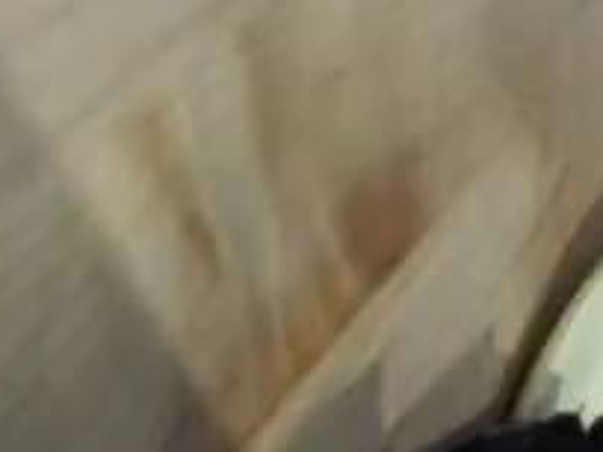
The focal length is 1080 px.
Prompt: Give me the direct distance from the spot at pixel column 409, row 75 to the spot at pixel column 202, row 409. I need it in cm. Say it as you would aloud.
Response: Five centimetres.

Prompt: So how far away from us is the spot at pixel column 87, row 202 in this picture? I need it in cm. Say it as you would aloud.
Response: Nine centimetres.

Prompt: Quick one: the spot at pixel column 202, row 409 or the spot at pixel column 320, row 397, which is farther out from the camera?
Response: The spot at pixel column 320, row 397.

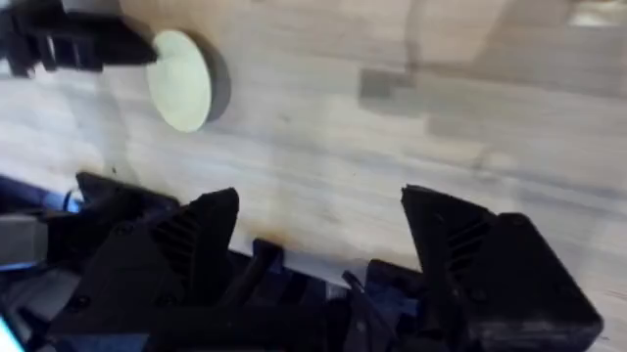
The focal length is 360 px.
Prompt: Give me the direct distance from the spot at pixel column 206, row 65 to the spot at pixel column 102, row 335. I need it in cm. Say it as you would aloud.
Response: Thirty-four centimetres.

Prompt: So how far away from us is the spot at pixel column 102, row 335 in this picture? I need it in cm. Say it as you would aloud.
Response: Ten centimetres.

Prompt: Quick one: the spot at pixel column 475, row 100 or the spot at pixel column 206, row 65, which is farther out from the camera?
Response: The spot at pixel column 206, row 65.

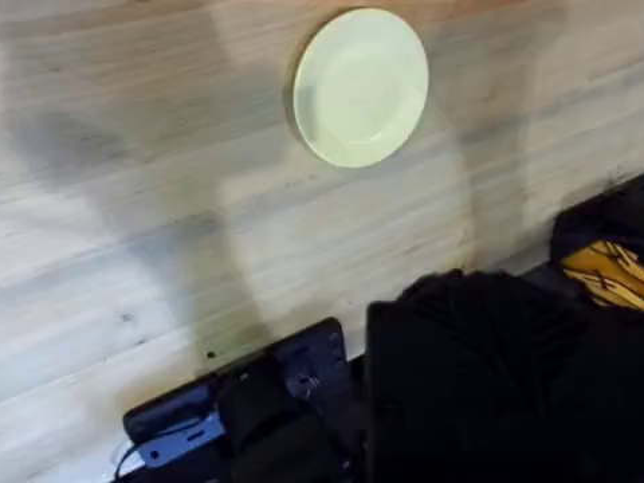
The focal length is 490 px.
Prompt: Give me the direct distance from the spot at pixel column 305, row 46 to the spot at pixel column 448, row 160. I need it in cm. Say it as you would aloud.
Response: Eighteen centimetres.

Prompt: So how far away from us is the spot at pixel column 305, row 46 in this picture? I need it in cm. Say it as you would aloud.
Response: Thirty-four centimetres.

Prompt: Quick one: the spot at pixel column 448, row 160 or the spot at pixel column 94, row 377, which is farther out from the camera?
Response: The spot at pixel column 448, row 160.

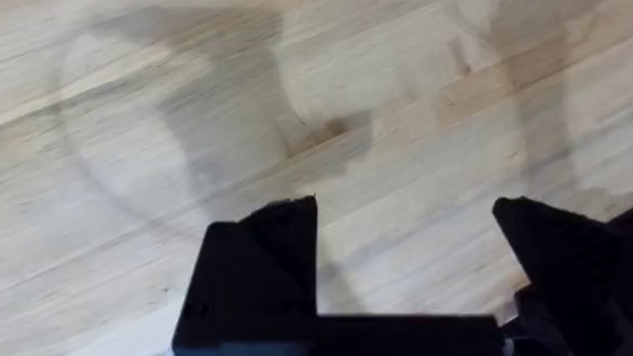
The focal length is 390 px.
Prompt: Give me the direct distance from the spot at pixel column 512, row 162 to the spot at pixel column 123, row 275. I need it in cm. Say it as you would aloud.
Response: Forty-eight centimetres.

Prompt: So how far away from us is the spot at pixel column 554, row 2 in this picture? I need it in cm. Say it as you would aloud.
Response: Forty-seven centimetres.

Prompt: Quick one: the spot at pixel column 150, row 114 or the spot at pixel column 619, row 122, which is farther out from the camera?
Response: The spot at pixel column 619, row 122.

